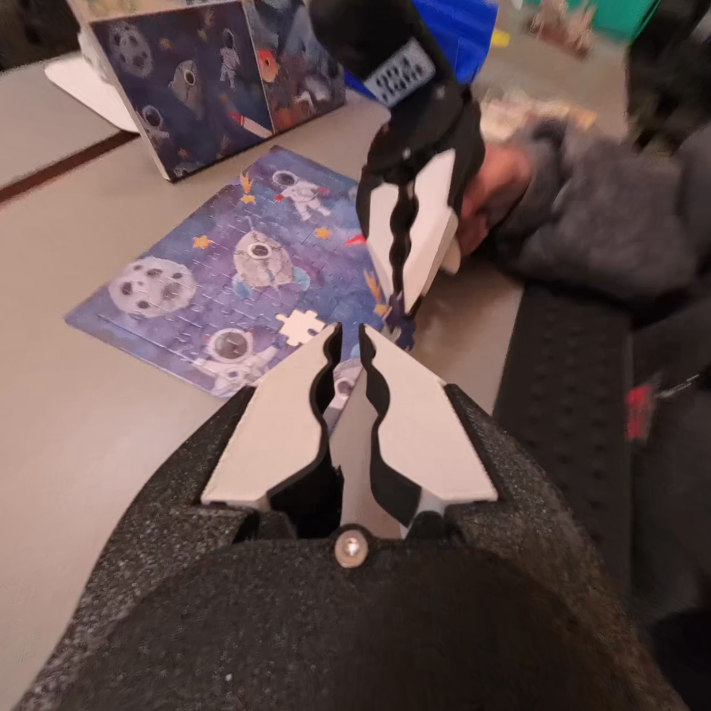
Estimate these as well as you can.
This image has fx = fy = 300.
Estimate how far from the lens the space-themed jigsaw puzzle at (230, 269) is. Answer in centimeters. 26.9
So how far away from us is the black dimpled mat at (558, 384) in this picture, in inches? 9.9
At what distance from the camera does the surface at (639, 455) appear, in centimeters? 23.5
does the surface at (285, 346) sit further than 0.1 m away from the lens Yes.
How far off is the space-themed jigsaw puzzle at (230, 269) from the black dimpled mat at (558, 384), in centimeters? 30.2
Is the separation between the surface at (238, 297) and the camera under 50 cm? Yes.
